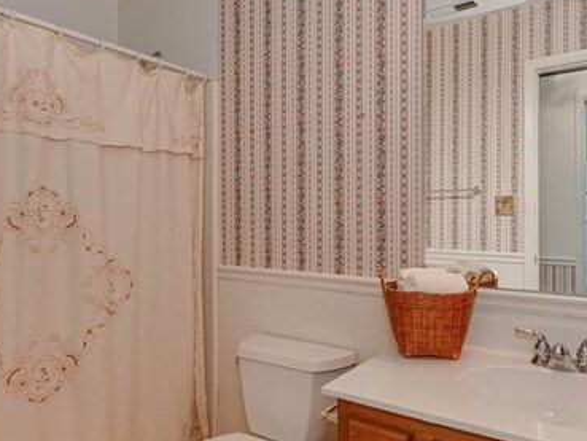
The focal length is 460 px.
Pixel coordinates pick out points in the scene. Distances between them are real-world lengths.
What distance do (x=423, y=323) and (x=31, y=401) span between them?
135 centimetres

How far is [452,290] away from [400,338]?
0.69ft

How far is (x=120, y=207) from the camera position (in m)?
1.92

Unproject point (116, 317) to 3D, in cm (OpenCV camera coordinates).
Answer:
(-67, 38, 191)

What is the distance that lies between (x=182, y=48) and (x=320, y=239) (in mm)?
1246

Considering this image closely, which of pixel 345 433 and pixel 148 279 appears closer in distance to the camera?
pixel 345 433

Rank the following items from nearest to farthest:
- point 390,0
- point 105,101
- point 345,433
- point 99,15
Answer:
point 345,433, point 390,0, point 105,101, point 99,15

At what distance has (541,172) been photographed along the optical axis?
1.27 metres

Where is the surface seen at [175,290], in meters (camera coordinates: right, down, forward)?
(-0.49, 0.30, 2.08)

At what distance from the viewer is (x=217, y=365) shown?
2.20 m

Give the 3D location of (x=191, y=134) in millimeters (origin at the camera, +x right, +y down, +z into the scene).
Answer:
(-433, -383, 2114)

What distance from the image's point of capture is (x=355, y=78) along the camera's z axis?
5.44ft

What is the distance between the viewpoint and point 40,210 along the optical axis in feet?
5.65

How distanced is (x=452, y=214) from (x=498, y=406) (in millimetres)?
602

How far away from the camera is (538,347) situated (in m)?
1.19

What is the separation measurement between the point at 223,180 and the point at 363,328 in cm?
96

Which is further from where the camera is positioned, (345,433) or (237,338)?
(237,338)

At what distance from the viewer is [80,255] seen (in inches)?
71.2

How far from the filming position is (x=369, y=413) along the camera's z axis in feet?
3.52

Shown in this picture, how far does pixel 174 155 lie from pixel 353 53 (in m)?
0.90

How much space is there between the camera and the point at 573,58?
1.21 metres

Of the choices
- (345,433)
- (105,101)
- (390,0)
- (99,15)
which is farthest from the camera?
(99,15)

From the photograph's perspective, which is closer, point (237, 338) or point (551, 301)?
point (551, 301)
